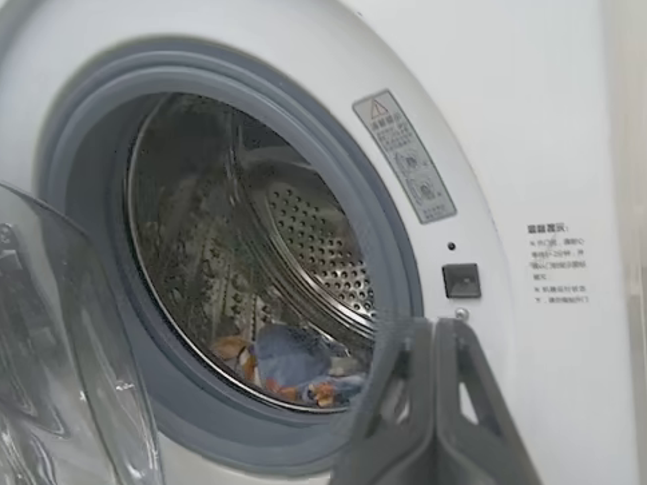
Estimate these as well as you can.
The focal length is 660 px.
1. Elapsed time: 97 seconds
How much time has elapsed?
97 seconds
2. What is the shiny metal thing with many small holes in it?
It is the drum of a washing machine.
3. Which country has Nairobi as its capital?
Kenya
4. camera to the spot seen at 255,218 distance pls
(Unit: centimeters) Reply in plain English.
Relative to the camera, the spot seen at 255,218 sits at a depth of 92.3 cm.
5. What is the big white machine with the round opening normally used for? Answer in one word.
Washing
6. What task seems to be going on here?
Loading or unloading laundry
